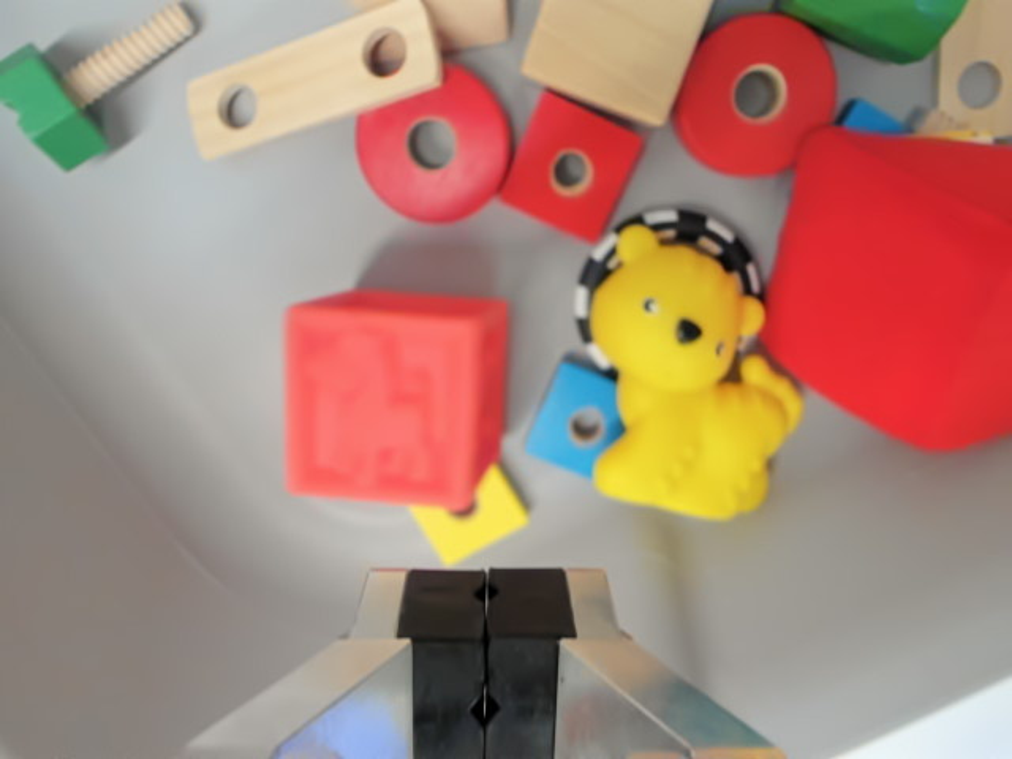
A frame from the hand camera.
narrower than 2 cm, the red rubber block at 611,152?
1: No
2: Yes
1: No

